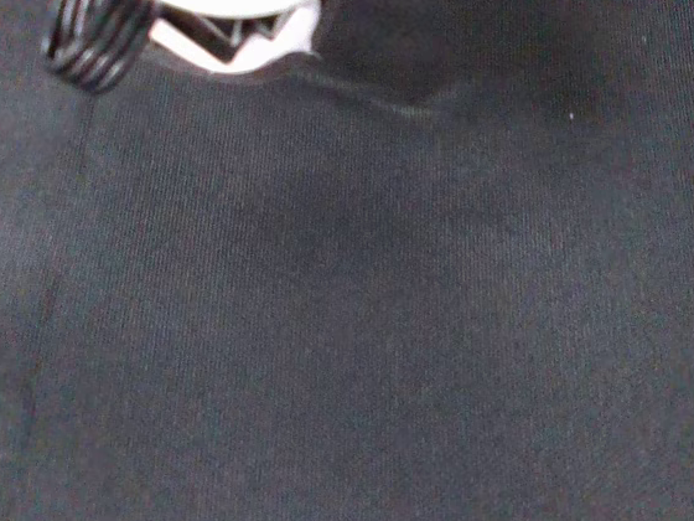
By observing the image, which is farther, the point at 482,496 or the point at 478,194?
the point at 478,194

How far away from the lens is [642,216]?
0.467ft

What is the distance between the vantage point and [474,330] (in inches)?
5.26

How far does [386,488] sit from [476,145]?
67mm

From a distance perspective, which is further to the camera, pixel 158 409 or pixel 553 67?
pixel 553 67

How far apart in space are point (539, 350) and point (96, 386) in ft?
0.251

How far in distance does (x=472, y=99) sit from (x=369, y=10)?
3.0 centimetres

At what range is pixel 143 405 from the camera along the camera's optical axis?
12.8cm

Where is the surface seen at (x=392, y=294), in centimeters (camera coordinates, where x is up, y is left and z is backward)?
(-0.6, -0.8, -13.6)

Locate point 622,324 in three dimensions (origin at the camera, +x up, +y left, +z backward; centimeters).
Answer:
(-1.1, -4.9, -13.4)

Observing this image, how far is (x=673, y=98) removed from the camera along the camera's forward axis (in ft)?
0.501

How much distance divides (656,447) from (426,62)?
0.085 meters

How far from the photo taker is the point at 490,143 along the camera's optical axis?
14.9 centimetres

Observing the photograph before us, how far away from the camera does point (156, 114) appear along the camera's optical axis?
0.495 feet

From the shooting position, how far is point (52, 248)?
0.458 ft

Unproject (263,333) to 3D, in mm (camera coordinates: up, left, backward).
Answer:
(-13, 15, -133)

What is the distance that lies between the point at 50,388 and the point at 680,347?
4.29 inches

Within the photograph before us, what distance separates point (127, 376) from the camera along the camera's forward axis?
130mm

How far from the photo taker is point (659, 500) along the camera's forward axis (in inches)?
4.83
